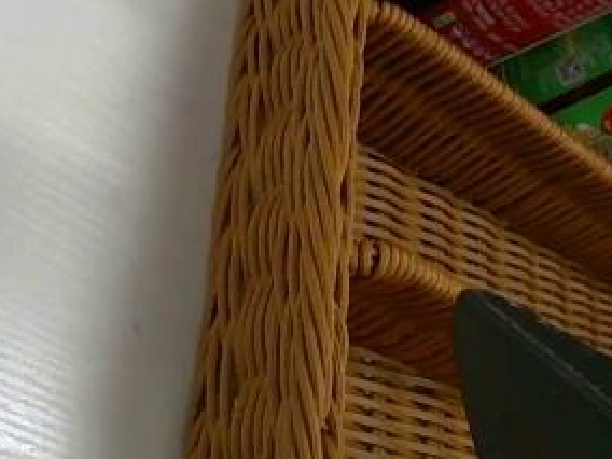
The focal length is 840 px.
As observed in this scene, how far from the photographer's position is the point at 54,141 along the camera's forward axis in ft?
0.795

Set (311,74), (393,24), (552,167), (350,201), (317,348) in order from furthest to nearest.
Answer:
1. (552,167)
2. (393,24)
3. (311,74)
4. (350,201)
5. (317,348)

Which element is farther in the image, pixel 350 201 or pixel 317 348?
pixel 350 201

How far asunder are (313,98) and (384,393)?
0.110 metres

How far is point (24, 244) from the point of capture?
0.743 ft

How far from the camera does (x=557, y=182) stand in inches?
13.44

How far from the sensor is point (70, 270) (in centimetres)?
23.4

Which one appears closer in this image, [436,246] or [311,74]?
[311,74]

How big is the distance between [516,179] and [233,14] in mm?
129

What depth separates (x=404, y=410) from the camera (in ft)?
0.972

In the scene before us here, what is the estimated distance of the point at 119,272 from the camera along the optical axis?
0.245 m

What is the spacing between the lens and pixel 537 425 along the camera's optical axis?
0.113 meters

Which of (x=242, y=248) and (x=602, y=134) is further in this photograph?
(x=602, y=134)

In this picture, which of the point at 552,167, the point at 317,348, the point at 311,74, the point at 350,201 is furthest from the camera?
the point at 552,167

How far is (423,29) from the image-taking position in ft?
0.909

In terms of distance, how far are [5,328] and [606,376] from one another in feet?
0.525

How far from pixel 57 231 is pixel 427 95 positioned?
0.453 feet

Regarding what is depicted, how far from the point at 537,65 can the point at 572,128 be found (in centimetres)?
2.9

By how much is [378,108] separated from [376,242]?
91mm

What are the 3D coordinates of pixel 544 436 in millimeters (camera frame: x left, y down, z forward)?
(-30, 26, 111)

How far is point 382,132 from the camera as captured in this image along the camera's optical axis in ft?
1.037

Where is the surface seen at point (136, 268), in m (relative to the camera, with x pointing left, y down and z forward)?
(0.051, 0.012, 0.249)

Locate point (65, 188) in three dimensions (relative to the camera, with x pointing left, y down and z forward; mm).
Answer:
(70, -12, 240)
